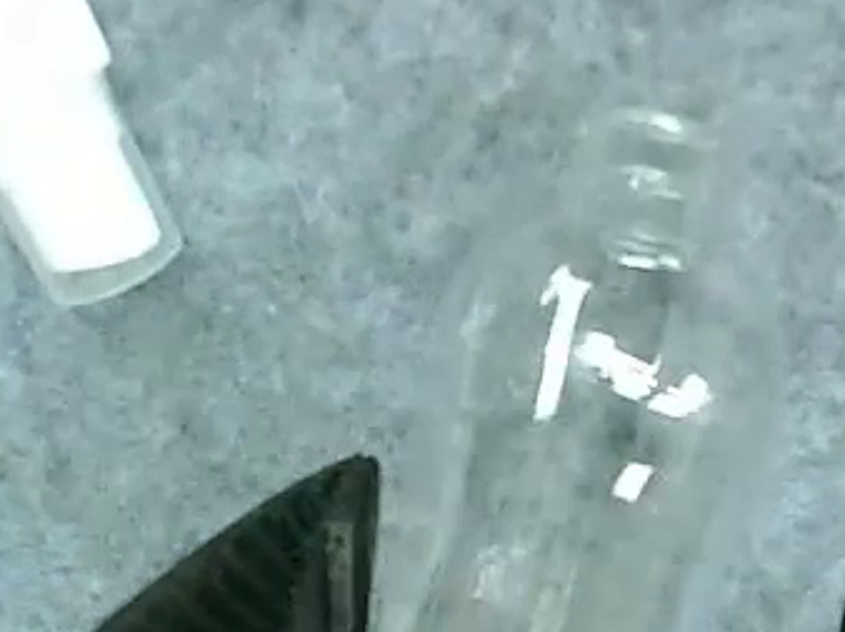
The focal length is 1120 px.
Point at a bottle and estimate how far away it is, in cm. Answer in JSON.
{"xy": [583, 473], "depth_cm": 16.6}
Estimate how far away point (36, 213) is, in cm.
13.3
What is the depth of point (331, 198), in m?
0.15
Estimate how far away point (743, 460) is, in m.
0.16
